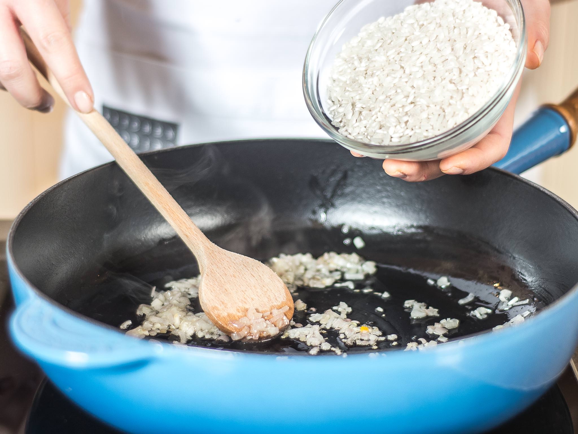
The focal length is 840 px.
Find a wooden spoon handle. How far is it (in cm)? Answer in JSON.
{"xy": [130, 164], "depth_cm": 51.9}
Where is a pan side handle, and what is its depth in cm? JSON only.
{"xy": [73, 339], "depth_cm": 36.0}
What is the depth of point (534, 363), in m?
0.375
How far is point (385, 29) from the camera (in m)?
0.515
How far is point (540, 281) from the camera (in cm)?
50.7
